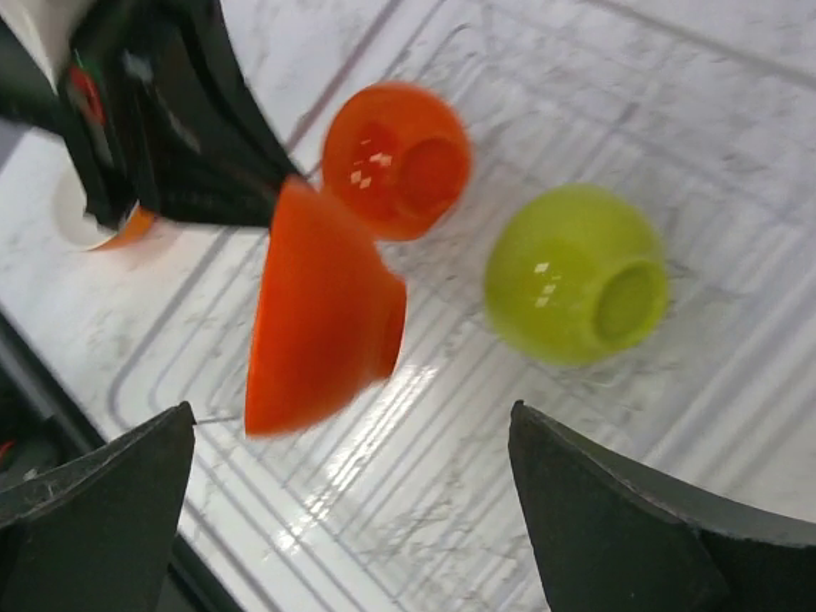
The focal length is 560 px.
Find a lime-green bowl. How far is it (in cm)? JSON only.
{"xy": [577, 277], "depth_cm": 29.3}
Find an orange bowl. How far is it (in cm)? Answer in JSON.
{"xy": [328, 321], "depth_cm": 20.4}
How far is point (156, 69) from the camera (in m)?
0.19
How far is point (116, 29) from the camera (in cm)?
17.1
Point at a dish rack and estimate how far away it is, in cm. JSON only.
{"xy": [367, 535], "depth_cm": 42.8}
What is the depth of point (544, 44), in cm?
44.5
